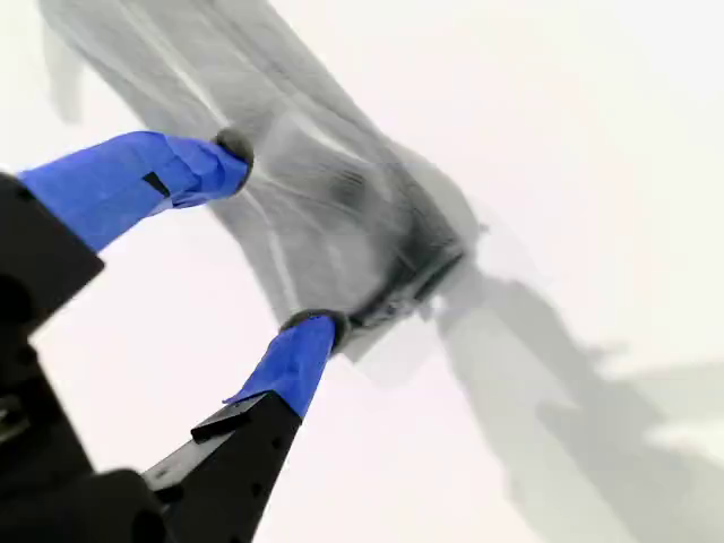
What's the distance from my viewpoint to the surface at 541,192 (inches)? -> 6.8
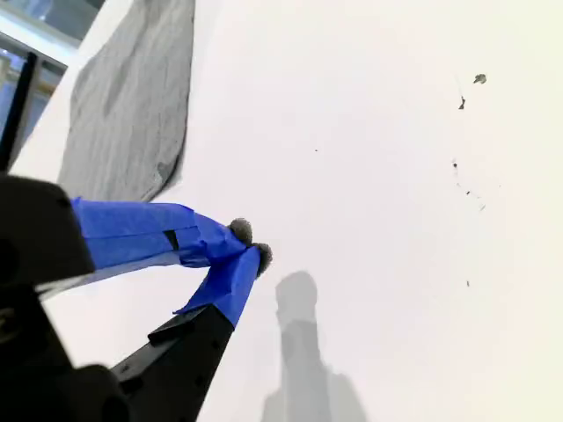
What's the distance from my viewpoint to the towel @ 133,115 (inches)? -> 13.4
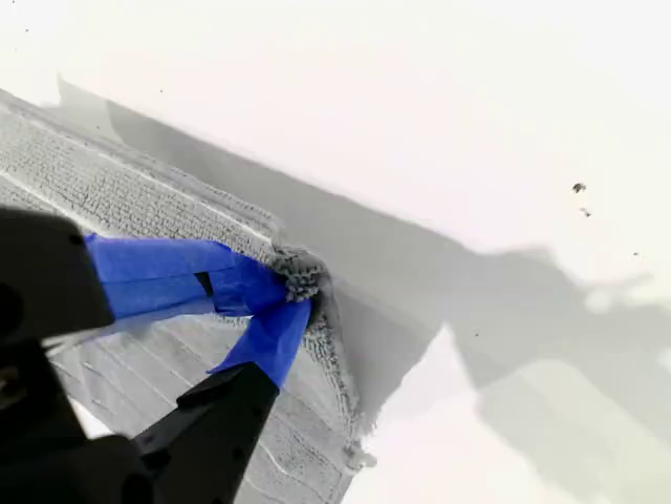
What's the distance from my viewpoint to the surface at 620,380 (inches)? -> 6.7
